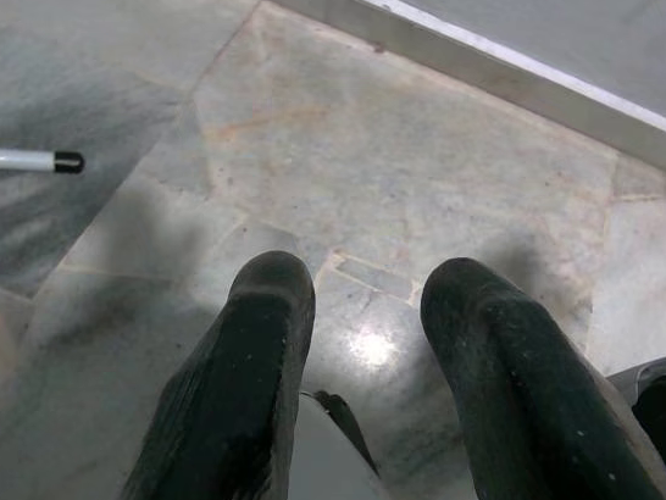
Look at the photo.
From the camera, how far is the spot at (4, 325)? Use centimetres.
It's 60.3 centimetres away.
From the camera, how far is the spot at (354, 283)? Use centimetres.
It's 64.9 centimetres away.
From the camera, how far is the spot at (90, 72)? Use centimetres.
It's 64.5 centimetres away.
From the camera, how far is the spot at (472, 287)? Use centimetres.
It's 8.3 centimetres away.
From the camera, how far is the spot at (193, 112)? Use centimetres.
It's 65.2 centimetres away.
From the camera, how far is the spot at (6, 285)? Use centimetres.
It's 60.7 centimetres away.
